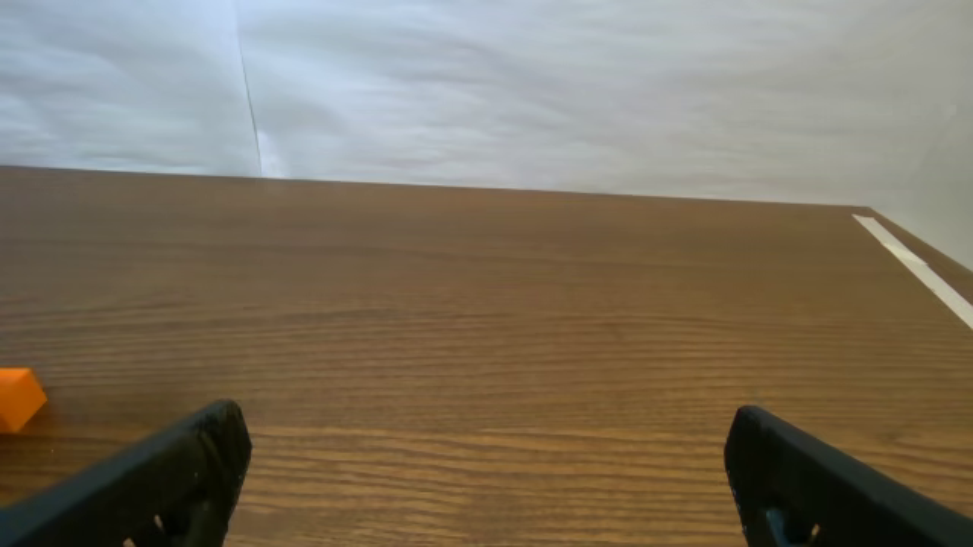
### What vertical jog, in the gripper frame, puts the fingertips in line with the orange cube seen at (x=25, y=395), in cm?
The up/down offset of the orange cube seen at (x=25, y=395) from the tool axis, in the gripper's frame, is 12.5 cm down.

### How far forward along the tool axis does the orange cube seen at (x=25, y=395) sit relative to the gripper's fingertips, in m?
0.145 m along the approach axis.

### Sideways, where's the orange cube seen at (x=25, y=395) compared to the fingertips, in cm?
Roughly 27.3 cm left for the orange cube seen at (x=25, y=395).

